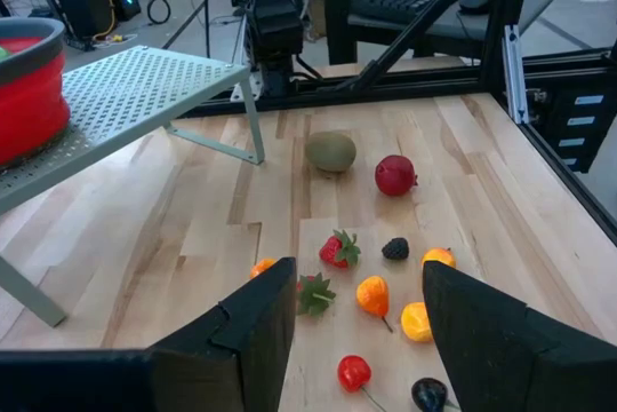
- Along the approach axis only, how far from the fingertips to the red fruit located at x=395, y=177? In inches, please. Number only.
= 12.4
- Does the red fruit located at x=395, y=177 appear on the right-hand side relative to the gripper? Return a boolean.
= True
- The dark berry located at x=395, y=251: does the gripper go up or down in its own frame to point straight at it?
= down
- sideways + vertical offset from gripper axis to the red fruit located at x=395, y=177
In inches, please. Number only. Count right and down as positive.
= [2.7, 2.2]
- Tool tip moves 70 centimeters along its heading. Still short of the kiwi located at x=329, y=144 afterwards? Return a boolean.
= False
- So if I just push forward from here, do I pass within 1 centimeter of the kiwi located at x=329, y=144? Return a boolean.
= False
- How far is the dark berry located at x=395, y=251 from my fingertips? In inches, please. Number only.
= 10.3
